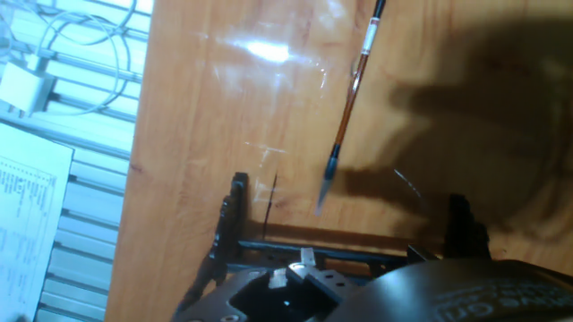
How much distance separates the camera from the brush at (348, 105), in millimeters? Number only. 436
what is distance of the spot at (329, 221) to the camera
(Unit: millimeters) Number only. 467
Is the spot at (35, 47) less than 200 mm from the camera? nope
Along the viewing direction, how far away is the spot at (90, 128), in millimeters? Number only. 465
